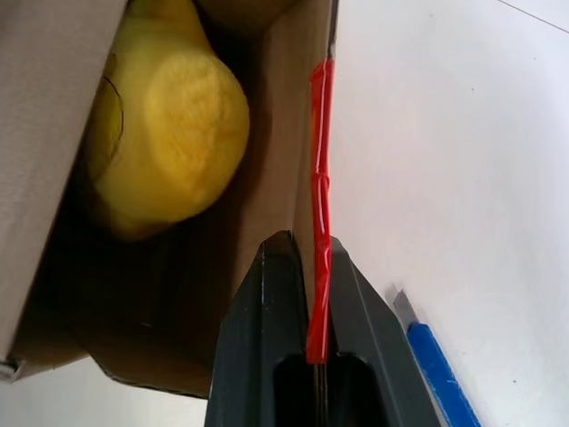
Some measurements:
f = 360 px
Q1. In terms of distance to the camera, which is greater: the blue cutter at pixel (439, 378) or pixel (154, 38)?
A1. the blue cutter at pixel (439, 378)

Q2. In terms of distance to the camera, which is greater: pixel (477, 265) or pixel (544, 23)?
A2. pixel (544, 23)

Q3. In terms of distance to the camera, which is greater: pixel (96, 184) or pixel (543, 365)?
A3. pixel (543, 365)

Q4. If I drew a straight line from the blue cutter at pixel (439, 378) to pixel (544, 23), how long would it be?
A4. about 267 mm

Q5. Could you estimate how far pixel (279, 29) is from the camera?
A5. about 129 mm

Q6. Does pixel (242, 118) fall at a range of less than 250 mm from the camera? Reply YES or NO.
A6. YES

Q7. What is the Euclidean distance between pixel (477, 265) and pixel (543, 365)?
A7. about 65 mm

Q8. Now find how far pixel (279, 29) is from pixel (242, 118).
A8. about 41 mm

